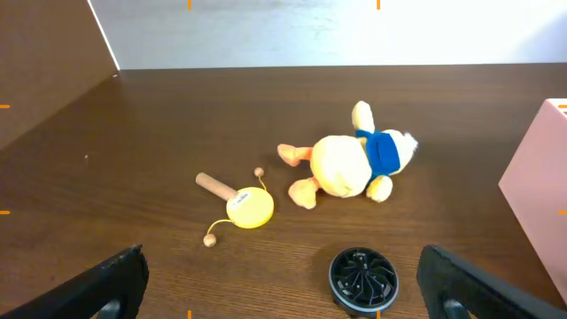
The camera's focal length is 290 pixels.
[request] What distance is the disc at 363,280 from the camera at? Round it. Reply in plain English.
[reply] Maybe 9 inches.
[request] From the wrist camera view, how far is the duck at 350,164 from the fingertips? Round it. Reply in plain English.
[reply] Roughly 8 inches.
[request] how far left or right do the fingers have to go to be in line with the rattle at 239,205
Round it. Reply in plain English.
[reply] Maybe 2 inches to the left.
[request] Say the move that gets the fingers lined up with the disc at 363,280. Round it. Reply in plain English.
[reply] Shift it 2 inches to the right and 4 inches down.
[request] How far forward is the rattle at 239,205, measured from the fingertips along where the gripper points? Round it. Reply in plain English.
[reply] 7 inches ahead.
